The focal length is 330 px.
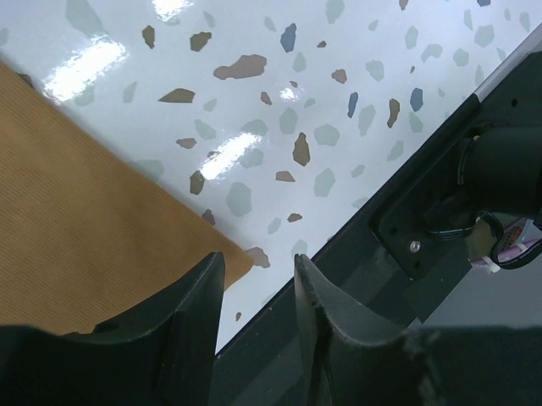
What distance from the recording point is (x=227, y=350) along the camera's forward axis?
0.221 meters

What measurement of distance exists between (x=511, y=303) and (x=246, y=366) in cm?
27.3

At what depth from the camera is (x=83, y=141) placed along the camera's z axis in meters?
0.164

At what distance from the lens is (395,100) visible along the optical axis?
226 millimetres

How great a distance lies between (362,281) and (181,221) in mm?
141

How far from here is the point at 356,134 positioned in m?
0.221

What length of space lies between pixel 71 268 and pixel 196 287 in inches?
4.43

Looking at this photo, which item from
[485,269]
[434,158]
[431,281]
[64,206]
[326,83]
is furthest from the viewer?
[485,269]

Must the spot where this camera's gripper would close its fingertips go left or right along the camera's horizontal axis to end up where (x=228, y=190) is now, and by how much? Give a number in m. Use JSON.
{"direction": "left", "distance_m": 0.021}

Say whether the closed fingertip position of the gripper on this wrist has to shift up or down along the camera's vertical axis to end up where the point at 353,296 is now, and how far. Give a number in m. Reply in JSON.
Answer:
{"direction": "down", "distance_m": 0.044}

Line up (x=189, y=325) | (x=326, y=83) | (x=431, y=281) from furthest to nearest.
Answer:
1. (x=431, y=281)
2. (x=326, y=83)
3. (x=189, y=325)

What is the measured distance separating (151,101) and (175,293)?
0.381 feet

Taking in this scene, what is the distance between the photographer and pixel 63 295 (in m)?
0.175

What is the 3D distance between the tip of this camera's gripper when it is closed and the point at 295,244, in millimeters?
78

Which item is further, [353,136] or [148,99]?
[353,136]

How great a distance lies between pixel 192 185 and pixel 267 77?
0.076 metres

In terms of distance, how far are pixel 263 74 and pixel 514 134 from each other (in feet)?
0.563

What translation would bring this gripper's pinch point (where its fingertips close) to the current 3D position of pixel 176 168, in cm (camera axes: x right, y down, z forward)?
(-4.7, -4.5, 3.6)

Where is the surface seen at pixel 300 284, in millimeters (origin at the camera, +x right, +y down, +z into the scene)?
(8, 28, 117)

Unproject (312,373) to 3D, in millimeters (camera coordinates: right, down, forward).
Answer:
(9, 44, 86)

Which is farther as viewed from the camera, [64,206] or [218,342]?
[218,342]

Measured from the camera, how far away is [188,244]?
195mm

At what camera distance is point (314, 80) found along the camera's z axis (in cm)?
20.2

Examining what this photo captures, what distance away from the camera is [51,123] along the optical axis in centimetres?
15.7

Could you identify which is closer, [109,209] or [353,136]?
[109,209]

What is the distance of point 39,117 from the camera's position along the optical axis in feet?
0.508

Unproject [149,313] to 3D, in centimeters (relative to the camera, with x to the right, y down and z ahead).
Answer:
(-3.1, 2.7, 8.1)
